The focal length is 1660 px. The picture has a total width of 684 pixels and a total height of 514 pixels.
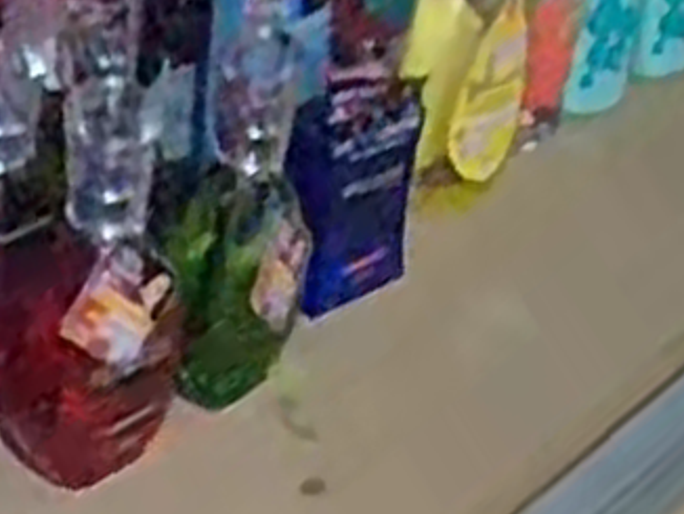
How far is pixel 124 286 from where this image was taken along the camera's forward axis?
0.487 m

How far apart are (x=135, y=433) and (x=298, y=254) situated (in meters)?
0.080

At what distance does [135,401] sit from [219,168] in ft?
0.258

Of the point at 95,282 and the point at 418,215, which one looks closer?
the point at 95,282

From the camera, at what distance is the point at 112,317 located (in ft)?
1.593

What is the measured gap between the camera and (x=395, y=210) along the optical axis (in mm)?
615

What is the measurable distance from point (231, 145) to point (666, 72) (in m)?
0.355

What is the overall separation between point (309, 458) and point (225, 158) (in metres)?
0.101

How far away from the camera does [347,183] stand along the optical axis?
1.964 feet

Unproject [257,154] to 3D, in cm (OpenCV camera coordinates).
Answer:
(-2.7, -3.3, 52.8)

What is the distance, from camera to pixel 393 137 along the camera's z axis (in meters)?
0.601

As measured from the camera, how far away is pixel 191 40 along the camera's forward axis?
53.5 centimetres

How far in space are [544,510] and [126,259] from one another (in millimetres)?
143

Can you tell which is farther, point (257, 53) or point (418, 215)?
point (418, 215)

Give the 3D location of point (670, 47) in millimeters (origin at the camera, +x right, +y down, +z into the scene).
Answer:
(163, -104, 818)

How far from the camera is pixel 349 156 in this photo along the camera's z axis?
0.596 meters

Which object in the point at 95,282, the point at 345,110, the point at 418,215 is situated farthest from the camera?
the point at 418,215

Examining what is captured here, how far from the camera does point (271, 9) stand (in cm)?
58.6

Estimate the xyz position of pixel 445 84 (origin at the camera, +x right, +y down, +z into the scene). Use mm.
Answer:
(42, -70, 673)

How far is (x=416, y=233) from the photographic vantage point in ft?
2.173

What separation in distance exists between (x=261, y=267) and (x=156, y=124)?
0.058 metres

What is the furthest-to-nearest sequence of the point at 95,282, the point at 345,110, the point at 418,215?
the point at 418,215 > the point at 345,110 > the point at 95,282
